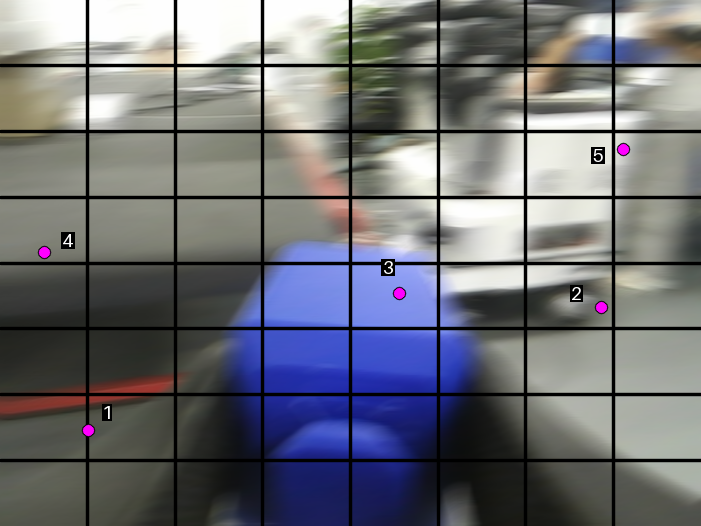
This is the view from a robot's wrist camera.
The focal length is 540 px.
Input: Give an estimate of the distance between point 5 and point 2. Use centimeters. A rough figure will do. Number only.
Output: 78
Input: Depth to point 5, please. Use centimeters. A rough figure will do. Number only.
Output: 195
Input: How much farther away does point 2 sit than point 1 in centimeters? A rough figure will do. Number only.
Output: 78
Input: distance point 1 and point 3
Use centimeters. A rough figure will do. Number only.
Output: 180
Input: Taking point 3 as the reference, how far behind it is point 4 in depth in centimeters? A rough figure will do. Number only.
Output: 76
